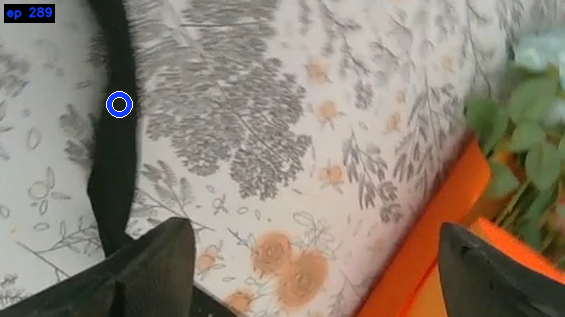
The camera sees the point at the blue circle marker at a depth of 0.258 m.
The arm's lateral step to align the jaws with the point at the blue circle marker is 0.092 m left.
